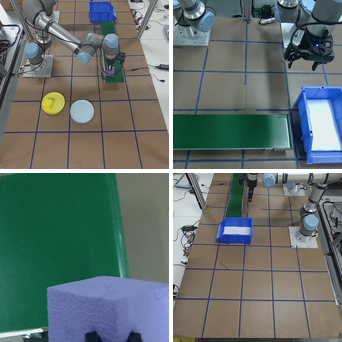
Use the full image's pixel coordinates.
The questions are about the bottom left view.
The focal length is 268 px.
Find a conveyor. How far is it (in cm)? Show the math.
Pixel: (10, 252)
Opposite edges: (1, 177), (20, 331)
Size in the image = √((20 − 1)² + (331 − 177)²) = 155 px
Actual size ≈ 15.4 cm
Depth = focal length × actual size ÷ size in the image = 268 × 15.4 ÷ 155 = 26.6 cm
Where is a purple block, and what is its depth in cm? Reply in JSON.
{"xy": [112, 327], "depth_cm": 14.0}
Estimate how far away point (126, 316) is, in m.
0.143
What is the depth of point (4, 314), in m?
0.269
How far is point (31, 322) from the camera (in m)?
0.269
